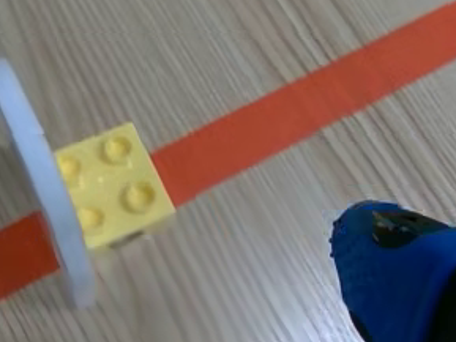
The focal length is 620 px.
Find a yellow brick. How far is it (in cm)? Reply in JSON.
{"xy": [112, 185], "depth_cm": 18.9}
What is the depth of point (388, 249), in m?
0.097
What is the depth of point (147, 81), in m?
0.222
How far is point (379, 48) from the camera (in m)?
0.232
